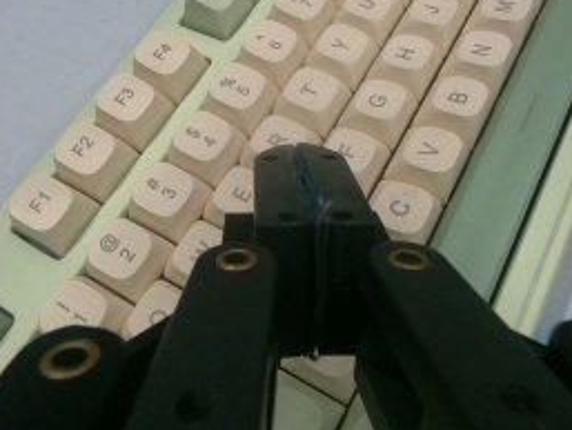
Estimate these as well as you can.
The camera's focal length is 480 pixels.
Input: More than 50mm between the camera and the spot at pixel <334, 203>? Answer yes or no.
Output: Yes.
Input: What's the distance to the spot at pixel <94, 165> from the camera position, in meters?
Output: The camera is 0.130m from the spot at pixel <94, 165>.
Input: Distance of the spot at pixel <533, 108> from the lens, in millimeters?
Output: Close to 131mm.
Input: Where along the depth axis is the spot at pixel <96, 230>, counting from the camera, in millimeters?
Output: Roughly 129mm.
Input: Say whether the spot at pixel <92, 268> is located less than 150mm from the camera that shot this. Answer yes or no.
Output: Yes.
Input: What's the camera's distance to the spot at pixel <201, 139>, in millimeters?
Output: 132mm or so.
